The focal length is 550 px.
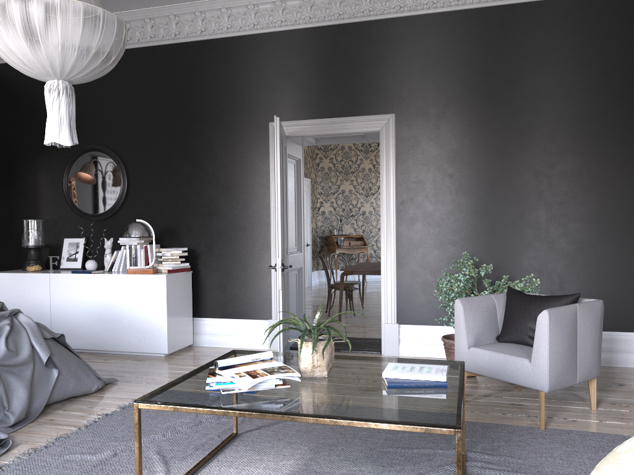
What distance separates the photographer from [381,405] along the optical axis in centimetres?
238

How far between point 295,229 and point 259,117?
1.38 metres

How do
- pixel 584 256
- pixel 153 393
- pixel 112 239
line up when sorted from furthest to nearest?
pixel 112 239 > pixel 584 256 > pixel 153 393

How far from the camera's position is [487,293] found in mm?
4708

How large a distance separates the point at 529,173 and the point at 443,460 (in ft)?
10.7

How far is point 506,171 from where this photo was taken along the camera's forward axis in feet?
17.9

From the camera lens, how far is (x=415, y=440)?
11.3 feet

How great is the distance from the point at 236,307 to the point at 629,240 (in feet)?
13.4

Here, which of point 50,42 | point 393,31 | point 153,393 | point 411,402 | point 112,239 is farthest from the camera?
point 112,239

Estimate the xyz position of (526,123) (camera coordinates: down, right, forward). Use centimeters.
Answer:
(-123, 205, 538)

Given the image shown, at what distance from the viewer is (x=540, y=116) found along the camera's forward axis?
5.34m

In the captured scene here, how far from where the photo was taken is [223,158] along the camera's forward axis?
6.26 metres

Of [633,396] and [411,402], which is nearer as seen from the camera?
[411,402]

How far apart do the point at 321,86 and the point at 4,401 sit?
4155mm

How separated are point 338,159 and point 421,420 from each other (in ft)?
39.3

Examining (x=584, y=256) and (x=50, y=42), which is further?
(x=584, y=256)

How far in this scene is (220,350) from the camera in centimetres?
611

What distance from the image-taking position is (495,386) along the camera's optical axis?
182 inches

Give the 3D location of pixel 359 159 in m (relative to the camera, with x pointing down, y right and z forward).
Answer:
(-2.26, 1.08, 13.99)

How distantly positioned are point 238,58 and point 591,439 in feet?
16.5

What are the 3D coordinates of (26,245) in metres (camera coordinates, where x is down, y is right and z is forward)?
(-0.03, -3.53, 6.67)

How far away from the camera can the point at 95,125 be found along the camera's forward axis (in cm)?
670

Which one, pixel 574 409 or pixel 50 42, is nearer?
pixel 50 42
